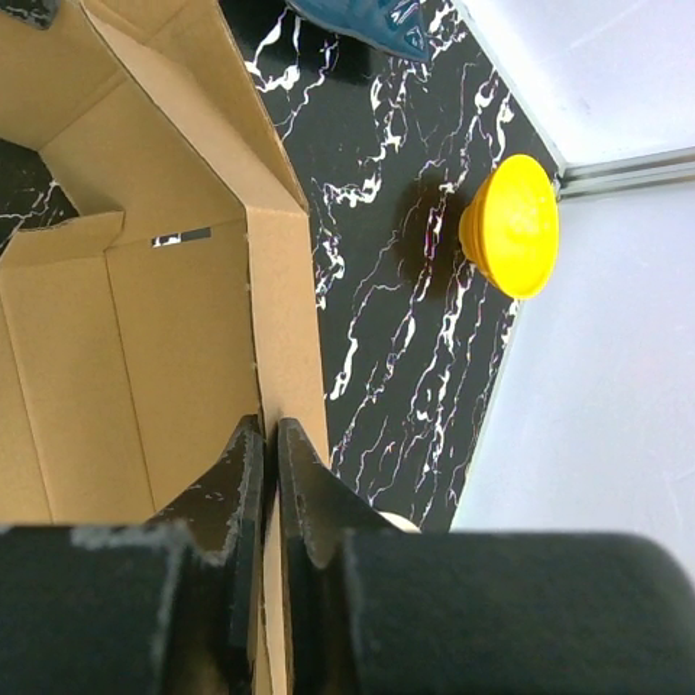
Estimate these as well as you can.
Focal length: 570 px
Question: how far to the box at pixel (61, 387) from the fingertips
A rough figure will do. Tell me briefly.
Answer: That's about 190 mm.

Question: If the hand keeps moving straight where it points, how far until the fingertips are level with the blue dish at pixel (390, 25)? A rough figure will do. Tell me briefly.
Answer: Looks like 378 mm.

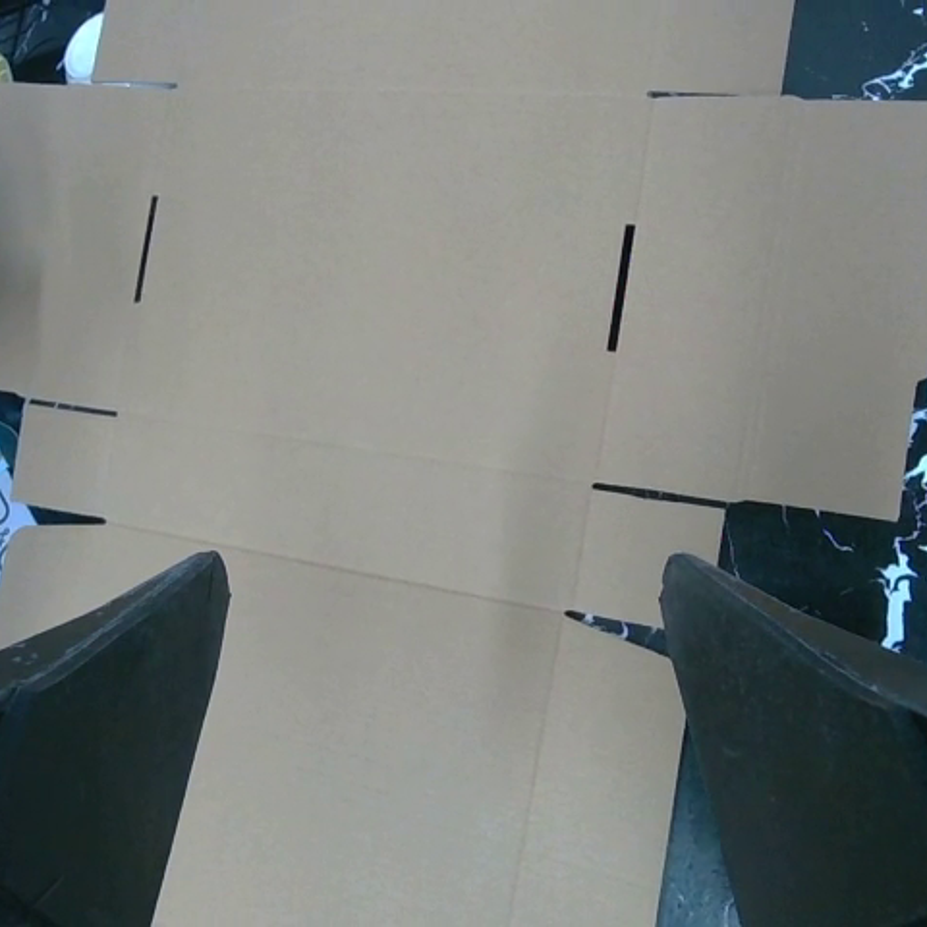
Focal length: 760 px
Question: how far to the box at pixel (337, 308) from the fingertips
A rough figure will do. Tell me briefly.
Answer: That's about 259 mm.

